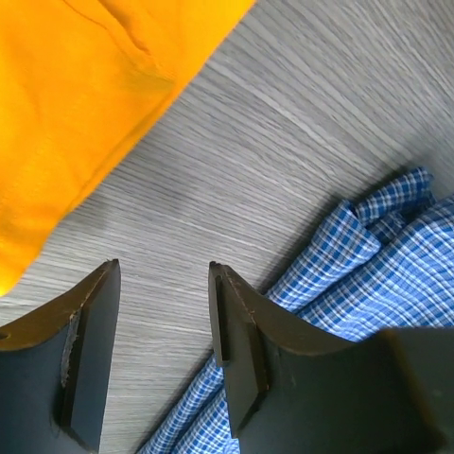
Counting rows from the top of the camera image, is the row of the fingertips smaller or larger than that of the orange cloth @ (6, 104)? Larger.
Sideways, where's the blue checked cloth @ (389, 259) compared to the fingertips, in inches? 4.5 in to the right.
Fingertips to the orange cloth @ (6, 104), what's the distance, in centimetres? Around 8.2 cm.
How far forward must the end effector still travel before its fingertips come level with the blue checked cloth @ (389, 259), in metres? Around 0.028 m.
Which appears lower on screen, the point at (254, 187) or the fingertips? The fingertips.
